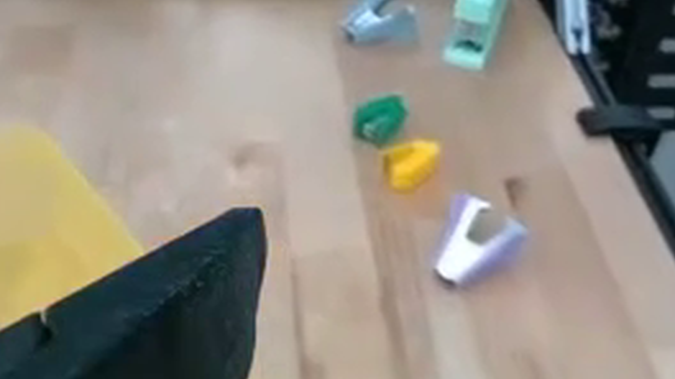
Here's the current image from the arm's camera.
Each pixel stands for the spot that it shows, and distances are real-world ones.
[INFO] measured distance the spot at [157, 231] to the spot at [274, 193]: 7.2 centimetres.
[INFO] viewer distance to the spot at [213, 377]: 9.7 centimetres.
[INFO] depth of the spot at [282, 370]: 43.4 centimetres.
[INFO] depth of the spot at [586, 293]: 47.3 centimetres.
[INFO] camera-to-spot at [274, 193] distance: 52.1 centimetres.
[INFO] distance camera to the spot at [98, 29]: 63.3 centimetres.
